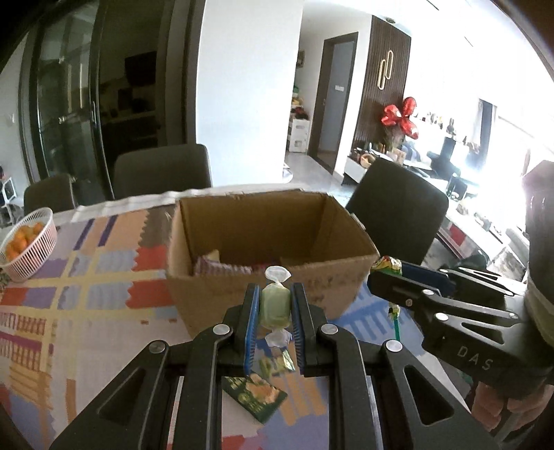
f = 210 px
<question>Does the small yellow-green packet at (277, 363) sit beyond the 300mm mark from the camera?
[A] No
[B] Yes</question>
<answer>A</answer>
<question>Does the open cardboard box at (346, 273) sit beyond the 390mm mark from the camera?
[A] No
[B] Yes</question>
<answer>A</answer>
<question>Does the pale green wrapped candy at (275, 306) sit beyond the 54mm mark from the camera?
[A] No
[B] Yes</question>
<answer>B</answer>
<question>Does the green biscuit packet at (254, 393) sit beyond the 370mm mark from the camera?
[A] Yes
[B] No</question>
<answer>B</answer>
<question>Does the surface at (443, 178) sit beyond the 5000mm mark from the camera?
[A] Yes
[B] No</question>
<answer>B</answer>
<question>Does the surface at (188, 173) sit beyond the 900mm mark from the camera?
[A] Yes
[B] No</question>
<answer>B</answer>
<question>When you look at this picture and think about how far things are from the camera, which would you say is nearer, the surface at (310, 401) or the surface at (264, 260)?
[A] the surface at (310, 401)
[B] the surface at (264, 260)</question>
<answer>A</answer>
